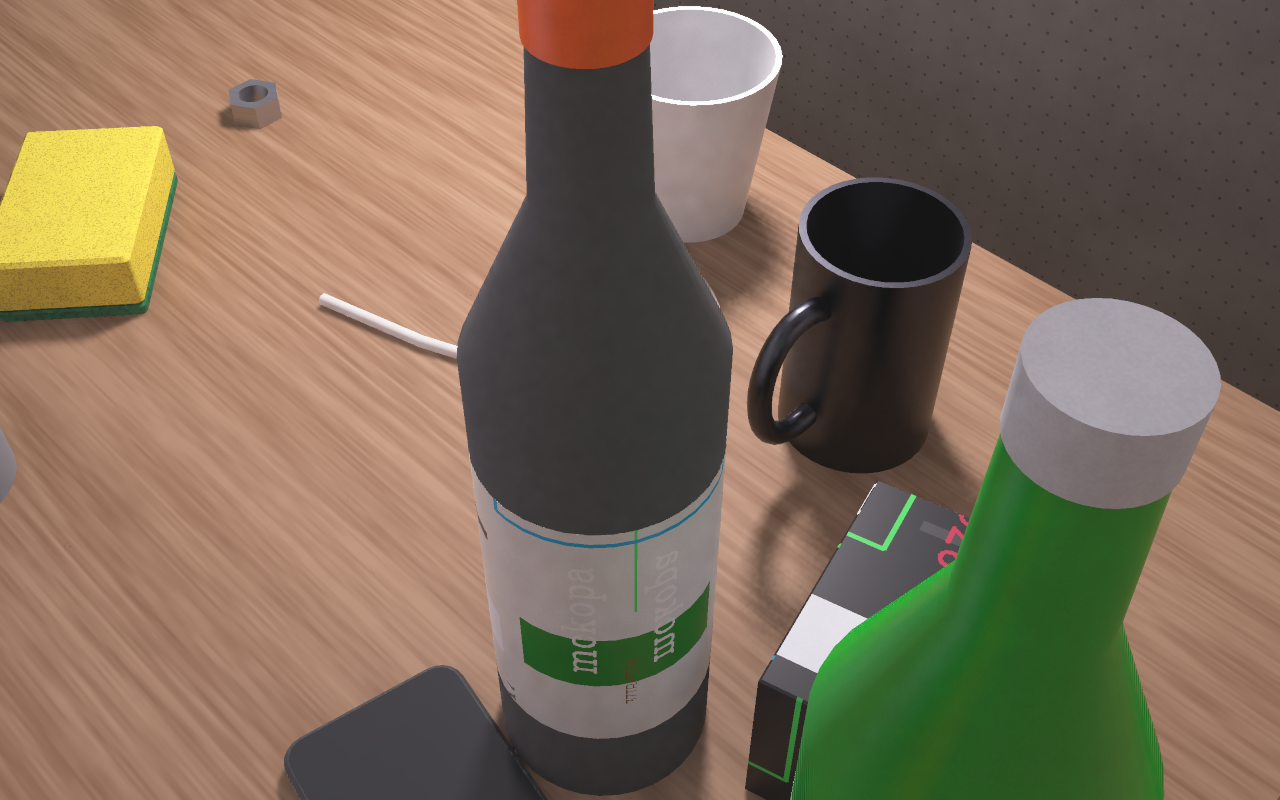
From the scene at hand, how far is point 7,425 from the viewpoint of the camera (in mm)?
609

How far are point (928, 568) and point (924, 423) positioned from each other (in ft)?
0.43

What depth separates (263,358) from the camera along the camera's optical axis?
0.64 m

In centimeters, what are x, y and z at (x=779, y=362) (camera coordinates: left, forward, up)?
(-5.3, 52.6, 1.4)

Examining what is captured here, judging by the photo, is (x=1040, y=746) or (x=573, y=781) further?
(x=573, y=781)

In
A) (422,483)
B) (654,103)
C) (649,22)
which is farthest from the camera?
(654,103)

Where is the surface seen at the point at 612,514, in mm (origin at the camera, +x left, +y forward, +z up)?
(7, 373, -31)

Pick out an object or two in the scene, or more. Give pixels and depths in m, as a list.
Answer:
- sponge (84, 223): 0.650 m
- cup (714, 131): 0.636 m

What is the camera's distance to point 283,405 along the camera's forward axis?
2.026 feet

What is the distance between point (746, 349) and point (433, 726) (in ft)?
0.78

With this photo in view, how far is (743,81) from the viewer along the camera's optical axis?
68.8cm

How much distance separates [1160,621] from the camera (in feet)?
1.77

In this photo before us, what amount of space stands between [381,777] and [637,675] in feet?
0.37

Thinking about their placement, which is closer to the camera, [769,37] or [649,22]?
[649,22]

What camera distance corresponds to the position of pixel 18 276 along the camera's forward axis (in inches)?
24.96

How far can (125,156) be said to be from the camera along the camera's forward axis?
68.6cm

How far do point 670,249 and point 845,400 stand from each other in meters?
0.23

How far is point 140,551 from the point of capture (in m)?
0.56
